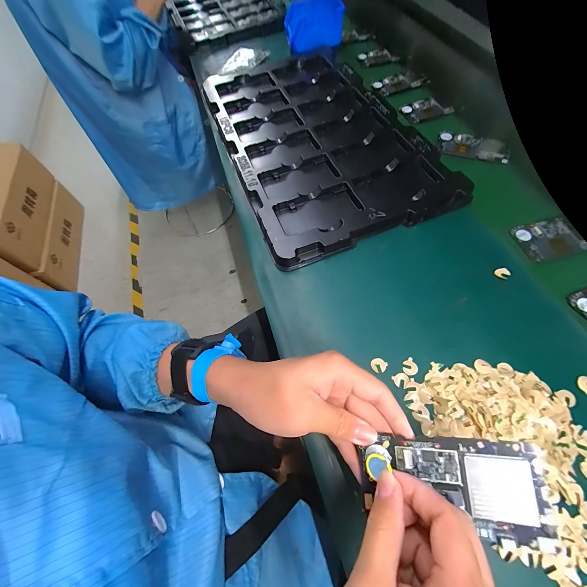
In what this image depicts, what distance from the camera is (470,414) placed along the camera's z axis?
28.0 cm

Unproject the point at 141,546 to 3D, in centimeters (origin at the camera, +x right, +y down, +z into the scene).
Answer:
(-11.3, 18.9, 19.8)

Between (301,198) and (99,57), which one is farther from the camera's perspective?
(99,57)

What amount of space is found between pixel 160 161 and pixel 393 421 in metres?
1.151

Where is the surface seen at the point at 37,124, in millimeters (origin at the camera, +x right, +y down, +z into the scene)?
(-1086, -716, 1130)

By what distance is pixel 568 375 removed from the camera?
11.86 inches

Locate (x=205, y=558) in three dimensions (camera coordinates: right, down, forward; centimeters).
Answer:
(-8.9, 26.9, 26.9)

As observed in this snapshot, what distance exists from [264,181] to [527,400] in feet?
1.580

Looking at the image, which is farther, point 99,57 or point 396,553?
point 99,57

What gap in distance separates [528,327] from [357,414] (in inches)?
10.54

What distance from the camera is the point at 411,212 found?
40.3cm

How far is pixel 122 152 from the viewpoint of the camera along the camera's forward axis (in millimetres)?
962

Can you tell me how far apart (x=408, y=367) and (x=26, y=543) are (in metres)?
0.341

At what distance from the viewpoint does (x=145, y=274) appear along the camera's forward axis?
127.1 cm

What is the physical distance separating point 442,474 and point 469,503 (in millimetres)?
22

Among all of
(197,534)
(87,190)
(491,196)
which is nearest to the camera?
(197,534)

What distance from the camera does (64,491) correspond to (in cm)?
17.3

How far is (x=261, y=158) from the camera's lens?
1.732 ft

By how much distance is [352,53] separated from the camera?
65.2cm

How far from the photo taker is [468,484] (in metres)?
0.194

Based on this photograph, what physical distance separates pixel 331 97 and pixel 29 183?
51.13 inches

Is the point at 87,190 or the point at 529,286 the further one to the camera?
the point at 87,190

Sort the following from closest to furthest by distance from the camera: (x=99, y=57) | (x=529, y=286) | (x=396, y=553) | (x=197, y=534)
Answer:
1. (x=396, y=553)
2. (x=197, y=534)
3. (x=529, y=286)
4. (x=99, y=57)
